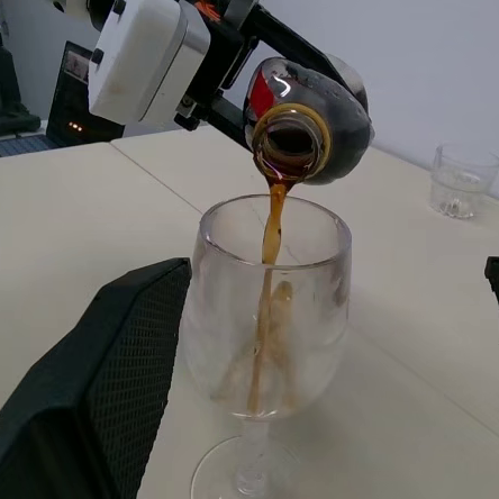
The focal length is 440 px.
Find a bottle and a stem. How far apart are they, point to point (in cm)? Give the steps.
Bottle: at (308, 127), depth ≈ 15.2 cm
Stem: at (251, 477), depth ≈ 25.9 cm
Offset in the image plane ≈ 18.3 cm
Depth offset = 25.9 - 15.2 = 10.7 cm
Straight-line distance = √(offset in the image plane² + depth offset²) = √(18.3² + 10.7²) = 21.2 cm
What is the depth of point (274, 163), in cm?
16.1
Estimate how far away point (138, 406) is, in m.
0.071
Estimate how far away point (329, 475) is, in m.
0.265
